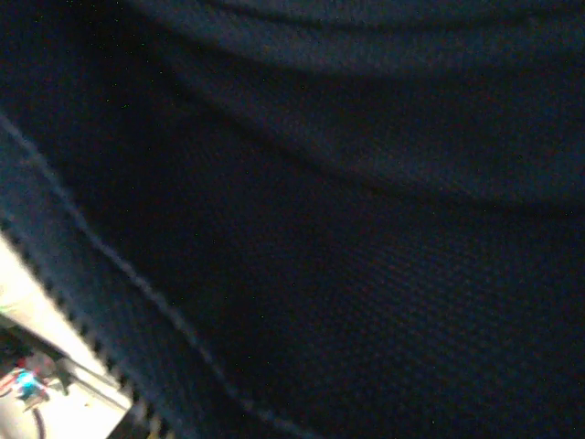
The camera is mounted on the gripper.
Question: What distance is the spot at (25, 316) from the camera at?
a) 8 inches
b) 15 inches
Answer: b

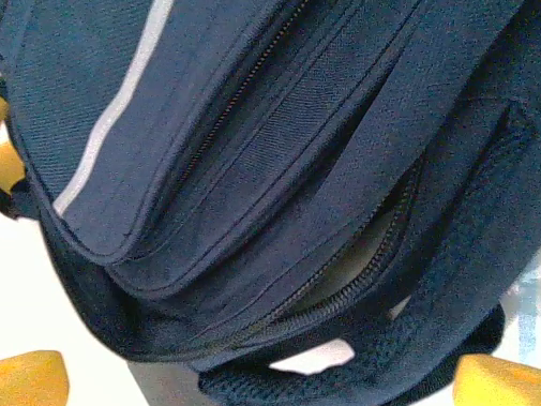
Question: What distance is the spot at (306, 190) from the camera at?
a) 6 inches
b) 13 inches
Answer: a

